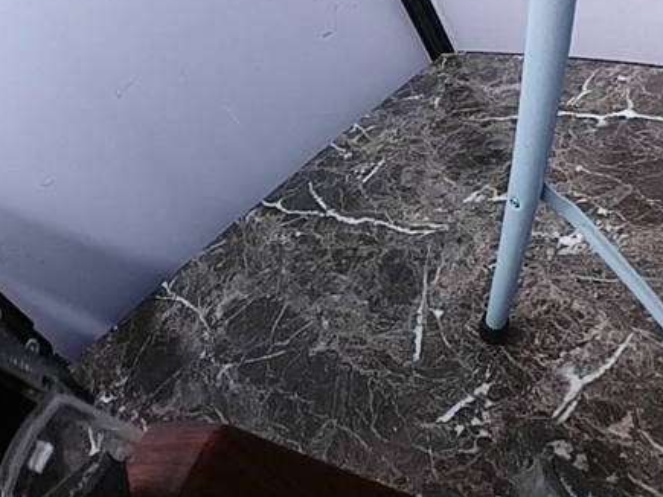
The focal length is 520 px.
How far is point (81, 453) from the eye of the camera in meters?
0.12

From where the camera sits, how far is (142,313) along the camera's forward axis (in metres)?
0.60

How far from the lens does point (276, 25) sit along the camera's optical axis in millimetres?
650

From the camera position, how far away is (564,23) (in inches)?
4.63

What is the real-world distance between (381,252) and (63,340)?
0.46 m

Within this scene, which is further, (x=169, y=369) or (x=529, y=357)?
(x=169, y=369)

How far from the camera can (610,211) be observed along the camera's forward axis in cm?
35.0

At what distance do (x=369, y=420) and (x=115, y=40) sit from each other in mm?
512

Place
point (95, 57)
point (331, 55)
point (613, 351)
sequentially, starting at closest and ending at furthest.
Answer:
point (613, 351), point (95, 57), point (331, 55)

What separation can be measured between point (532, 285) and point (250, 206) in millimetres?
449

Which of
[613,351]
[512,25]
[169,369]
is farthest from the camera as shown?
[512,25]

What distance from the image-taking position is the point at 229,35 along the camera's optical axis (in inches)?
24.56

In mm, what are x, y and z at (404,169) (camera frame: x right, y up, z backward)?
(76, 81, -537)

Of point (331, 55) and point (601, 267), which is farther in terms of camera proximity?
point (331, 55)

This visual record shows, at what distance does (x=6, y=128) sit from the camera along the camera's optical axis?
1.721ft

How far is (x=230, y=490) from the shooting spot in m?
0.10

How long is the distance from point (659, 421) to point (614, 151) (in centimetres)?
24.5

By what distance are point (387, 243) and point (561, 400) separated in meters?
0.23

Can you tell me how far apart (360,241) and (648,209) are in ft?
0.84

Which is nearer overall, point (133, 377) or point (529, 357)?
point (529, 357)

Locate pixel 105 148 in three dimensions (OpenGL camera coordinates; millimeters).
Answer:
(-277, 120, -592)

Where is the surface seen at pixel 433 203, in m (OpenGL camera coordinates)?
(0.093, 0.041, -0.471)

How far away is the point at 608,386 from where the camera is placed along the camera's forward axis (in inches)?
10.25
